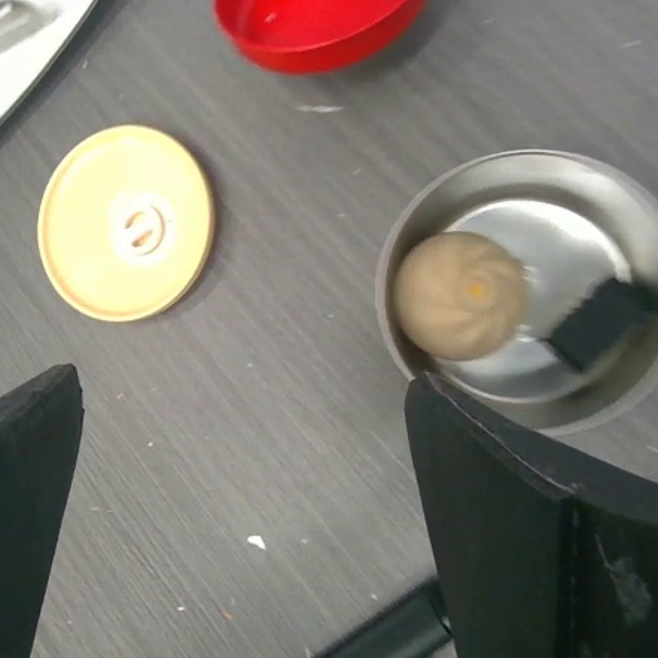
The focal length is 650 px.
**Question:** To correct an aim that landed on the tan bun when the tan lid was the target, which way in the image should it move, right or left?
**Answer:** left

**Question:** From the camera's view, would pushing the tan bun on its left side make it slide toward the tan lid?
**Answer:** no

